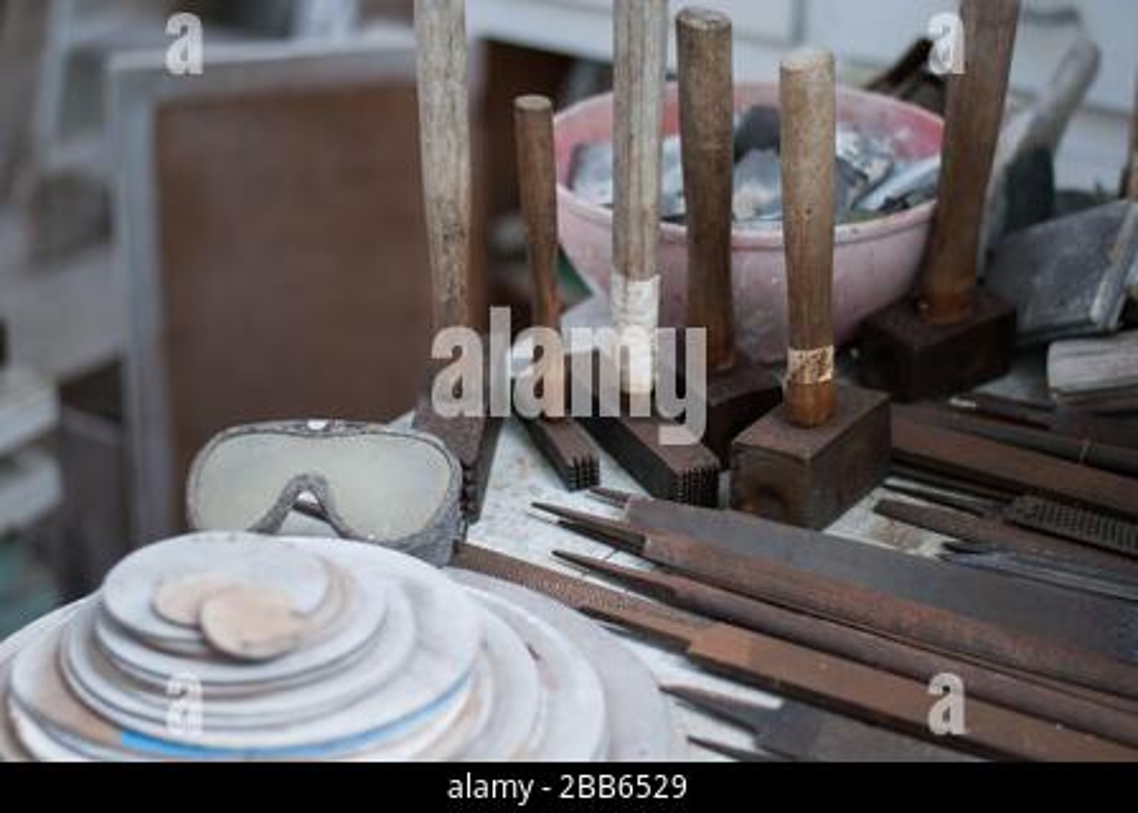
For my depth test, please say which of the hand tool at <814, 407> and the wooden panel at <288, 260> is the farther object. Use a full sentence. Checking the hand tool at <814, 407> against the wooden panel at <288, 260>, the farther from the camera turns out to be the wooden panel.
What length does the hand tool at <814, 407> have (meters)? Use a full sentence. The estimate for the length of the hand tool at <814, 407> is 0.28 meters.
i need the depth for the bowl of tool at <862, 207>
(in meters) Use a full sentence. The camera is separated from the bowl of tool at <862, 207> by 1.68 meters.
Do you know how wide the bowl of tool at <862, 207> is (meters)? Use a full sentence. The bowl of tool at <862, 207> is roughly 0.24 meters across.
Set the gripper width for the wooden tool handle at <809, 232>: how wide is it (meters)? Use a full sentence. The wooden tool handle at <809, 232> is roughly 0.03 meters across.
